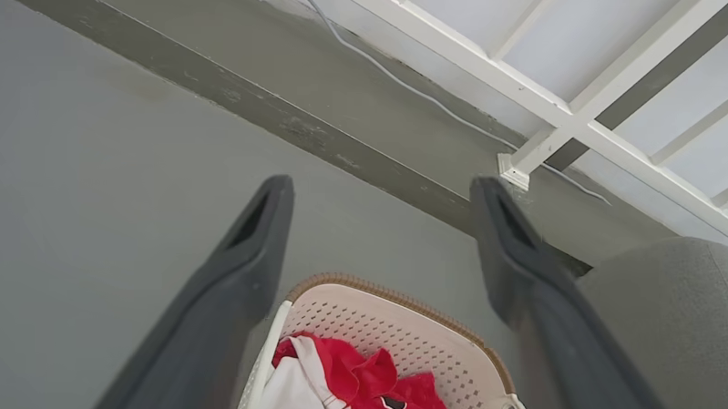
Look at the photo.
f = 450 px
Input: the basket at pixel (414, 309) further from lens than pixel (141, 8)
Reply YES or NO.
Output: NO
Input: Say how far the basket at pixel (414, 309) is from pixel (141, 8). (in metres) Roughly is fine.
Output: 0.60 m
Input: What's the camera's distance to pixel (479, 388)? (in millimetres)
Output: 553 mm
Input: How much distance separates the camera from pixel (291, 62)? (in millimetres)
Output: 781 mm
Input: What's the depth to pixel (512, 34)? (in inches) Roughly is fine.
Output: 28 in
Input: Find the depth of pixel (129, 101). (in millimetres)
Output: 645 mm
